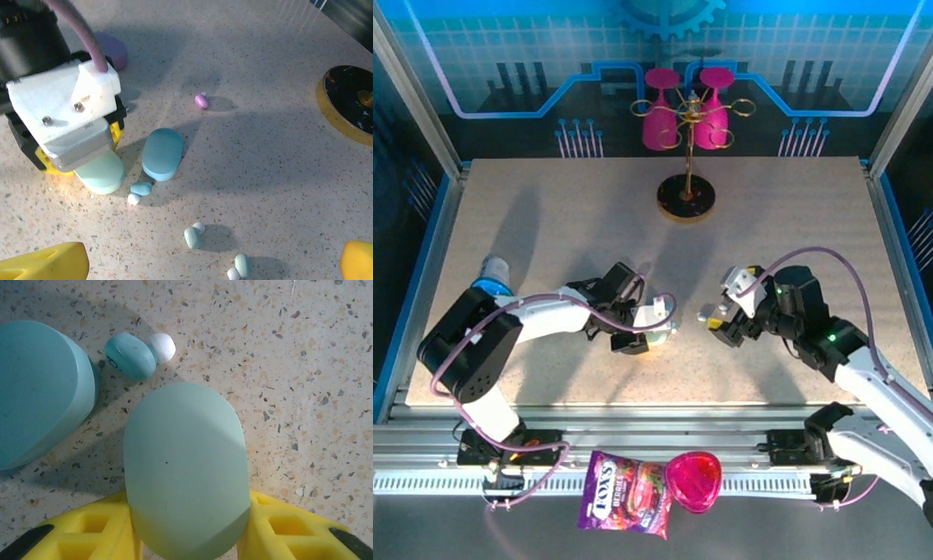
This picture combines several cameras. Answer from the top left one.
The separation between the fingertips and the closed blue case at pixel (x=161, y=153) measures 7.4 inches.
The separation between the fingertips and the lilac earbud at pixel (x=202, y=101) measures 10.6 inches.
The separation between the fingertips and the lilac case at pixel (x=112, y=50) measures 12.8 inches.
